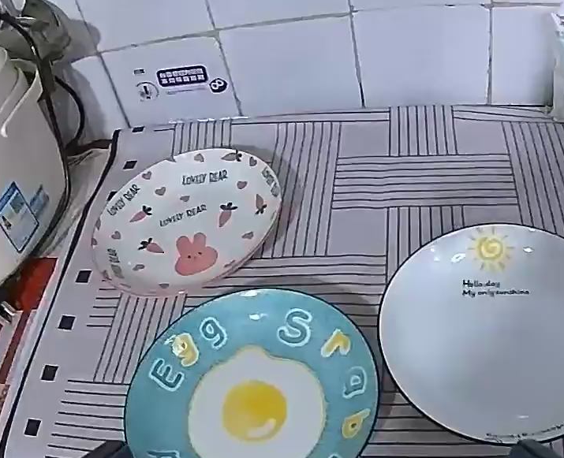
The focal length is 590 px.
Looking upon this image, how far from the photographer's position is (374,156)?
0.629m

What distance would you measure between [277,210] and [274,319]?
0.396 ft

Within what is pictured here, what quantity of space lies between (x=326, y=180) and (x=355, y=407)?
271mm

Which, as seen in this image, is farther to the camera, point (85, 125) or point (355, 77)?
point (85, 125)

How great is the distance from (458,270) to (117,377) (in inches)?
12.33

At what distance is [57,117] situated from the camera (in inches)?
29.26

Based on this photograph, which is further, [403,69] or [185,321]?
[403,69]

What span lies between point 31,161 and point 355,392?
1.390 ft

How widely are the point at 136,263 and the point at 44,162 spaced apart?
17.1 cm

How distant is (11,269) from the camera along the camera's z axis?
58.8 centimetres

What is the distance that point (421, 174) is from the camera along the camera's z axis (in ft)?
1.957

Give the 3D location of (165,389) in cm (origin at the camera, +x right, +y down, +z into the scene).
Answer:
(-9.7, 12.9, 46.6)

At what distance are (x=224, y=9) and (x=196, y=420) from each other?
43.3cm

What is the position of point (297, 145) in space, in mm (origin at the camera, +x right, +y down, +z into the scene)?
(17, -95, 665)

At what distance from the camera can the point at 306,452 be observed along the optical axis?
0.409m

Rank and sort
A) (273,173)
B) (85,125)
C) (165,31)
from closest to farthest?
(273,173)
(165,31)
(85,125)

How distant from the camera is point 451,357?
1.448 ft

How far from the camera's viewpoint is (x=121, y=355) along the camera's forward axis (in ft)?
1.704

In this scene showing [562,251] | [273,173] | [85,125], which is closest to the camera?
[562,251]

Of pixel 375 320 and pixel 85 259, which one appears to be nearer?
pixel 375 320

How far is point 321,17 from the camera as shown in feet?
2.038

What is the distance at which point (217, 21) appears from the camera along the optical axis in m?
0.637

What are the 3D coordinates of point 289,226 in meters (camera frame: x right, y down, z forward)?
(0.007, -0.003, 0.581)
